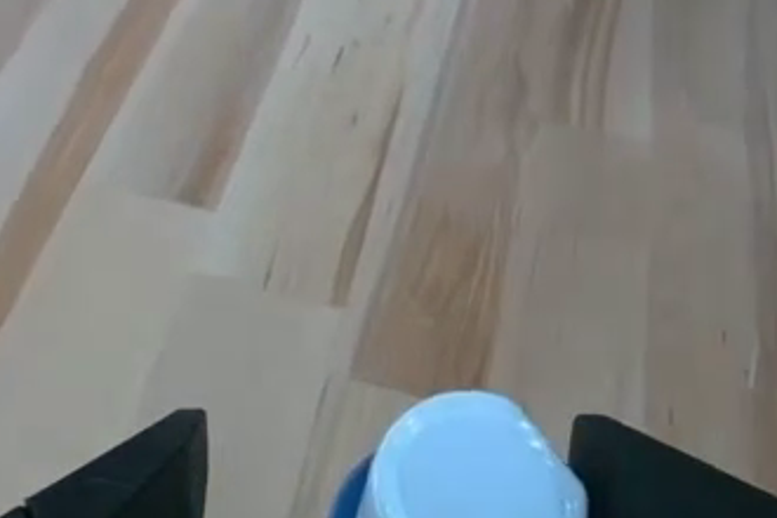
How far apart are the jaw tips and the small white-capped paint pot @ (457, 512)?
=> roughly 2.0 centimeters
